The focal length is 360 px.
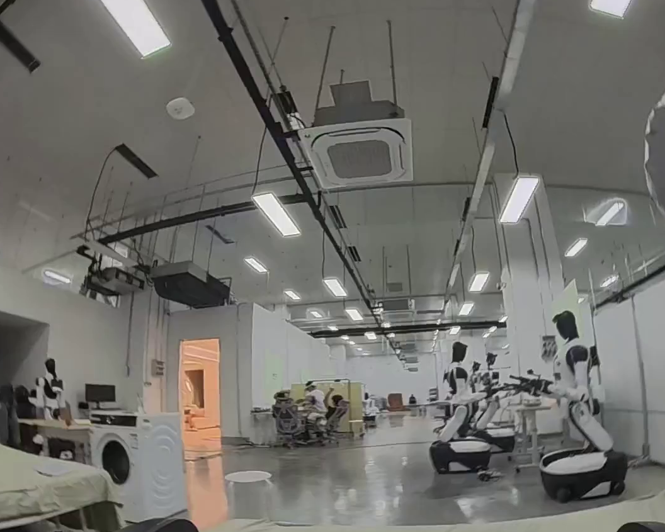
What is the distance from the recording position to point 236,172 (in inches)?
275.56

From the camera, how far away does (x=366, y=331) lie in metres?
8.74

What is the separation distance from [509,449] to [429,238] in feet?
18.93

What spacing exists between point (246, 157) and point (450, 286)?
572.2 cm

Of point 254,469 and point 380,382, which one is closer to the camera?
point 254,469

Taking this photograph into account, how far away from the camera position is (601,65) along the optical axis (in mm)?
3739

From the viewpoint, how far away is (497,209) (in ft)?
23.02

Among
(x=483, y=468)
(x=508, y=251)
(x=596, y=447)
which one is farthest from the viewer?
(x=508, y=251)

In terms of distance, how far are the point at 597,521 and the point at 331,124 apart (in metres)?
3.45

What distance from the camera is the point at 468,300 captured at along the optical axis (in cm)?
863.0

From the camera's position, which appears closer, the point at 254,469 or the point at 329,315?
the point at 254,469

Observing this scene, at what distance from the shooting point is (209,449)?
20.376 feet

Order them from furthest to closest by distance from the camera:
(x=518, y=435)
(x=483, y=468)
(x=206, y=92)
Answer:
(x=206, y=92) > (x=518, y=435) > (x=483, y=468)

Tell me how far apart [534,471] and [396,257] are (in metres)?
7.21

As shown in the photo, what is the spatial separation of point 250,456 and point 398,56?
6.76 m

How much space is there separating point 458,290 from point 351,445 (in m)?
4.90

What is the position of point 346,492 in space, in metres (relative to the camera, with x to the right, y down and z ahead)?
(0.067, 2.322, 3.202)

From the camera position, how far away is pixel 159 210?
7919 mm

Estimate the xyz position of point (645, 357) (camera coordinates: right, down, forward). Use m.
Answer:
(3.066, 0.751, 2.500)

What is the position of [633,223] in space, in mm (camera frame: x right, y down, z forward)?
(7278, -1528, 6795)

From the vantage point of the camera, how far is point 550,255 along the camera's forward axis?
6127 millimetres

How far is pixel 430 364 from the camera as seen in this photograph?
8.32m
